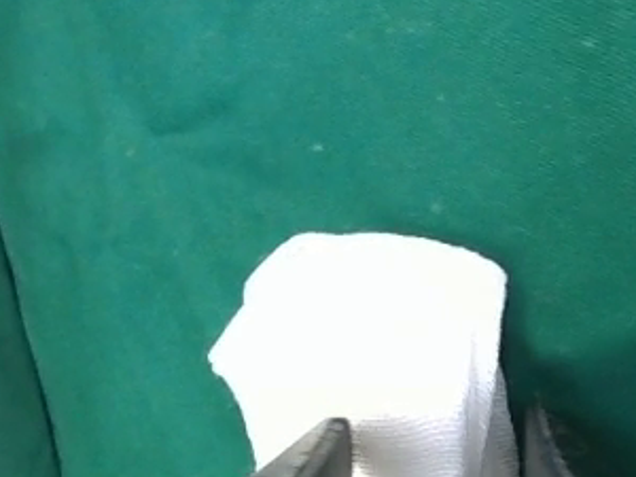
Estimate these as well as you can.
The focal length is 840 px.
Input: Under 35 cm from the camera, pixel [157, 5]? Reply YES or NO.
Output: YES
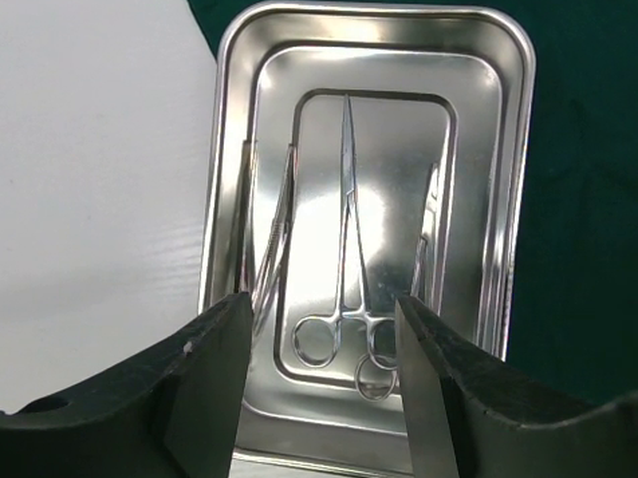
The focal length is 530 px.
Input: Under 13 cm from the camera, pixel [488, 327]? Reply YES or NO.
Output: NO
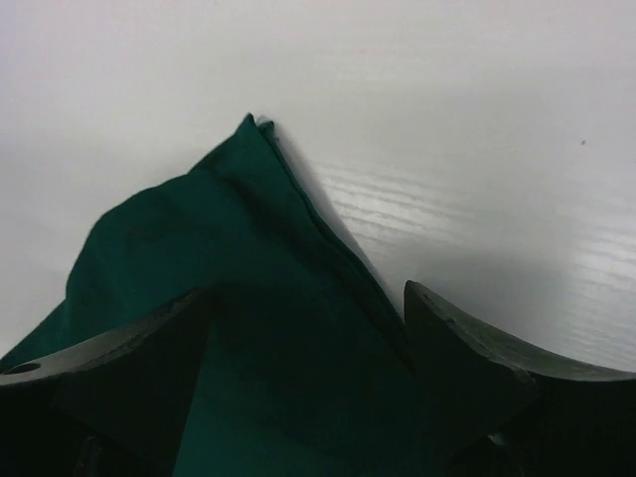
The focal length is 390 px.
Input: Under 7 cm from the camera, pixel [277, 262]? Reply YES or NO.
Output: NO
